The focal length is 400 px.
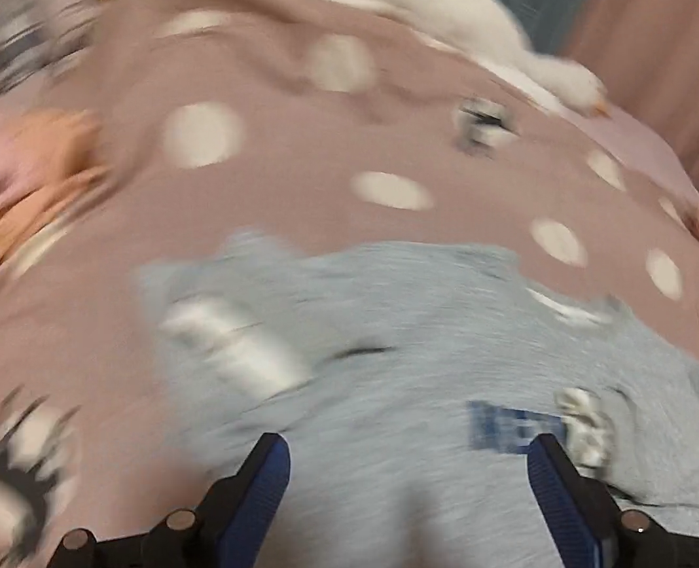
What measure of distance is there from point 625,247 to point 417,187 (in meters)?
0.294

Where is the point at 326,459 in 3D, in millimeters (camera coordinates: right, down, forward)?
(-14, 87, 188)

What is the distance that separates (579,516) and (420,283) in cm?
23.6

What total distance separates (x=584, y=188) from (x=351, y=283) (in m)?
0.369

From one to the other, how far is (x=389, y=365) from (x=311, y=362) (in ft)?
0.155

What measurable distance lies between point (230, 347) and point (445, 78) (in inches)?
16.42

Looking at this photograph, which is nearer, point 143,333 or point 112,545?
point 112,545

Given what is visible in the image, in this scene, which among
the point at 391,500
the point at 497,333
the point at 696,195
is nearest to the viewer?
the point at 391,500

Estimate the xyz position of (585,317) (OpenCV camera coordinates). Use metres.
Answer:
(0.221, 0.027, 0.333)

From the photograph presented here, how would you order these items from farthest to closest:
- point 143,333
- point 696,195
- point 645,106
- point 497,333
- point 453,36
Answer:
point 645,106
point 696,195
point 453,36
point 497,333
point 143,333

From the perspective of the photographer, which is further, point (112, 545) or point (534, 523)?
point (534, 523)

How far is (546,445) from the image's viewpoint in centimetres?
9.4

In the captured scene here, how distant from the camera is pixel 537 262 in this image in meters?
0.381

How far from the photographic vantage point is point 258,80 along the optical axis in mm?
379

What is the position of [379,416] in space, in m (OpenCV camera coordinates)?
(0.015, 0.072, 0.211)

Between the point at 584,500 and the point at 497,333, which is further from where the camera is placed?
the point at 497,333

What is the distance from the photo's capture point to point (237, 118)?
0.364 meters

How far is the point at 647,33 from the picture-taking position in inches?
31.29

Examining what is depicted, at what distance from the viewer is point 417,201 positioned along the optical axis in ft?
1.278

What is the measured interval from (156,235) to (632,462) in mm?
393

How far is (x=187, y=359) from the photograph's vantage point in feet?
0.703

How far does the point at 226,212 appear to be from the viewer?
312 mm

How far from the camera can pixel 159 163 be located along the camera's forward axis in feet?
1.028
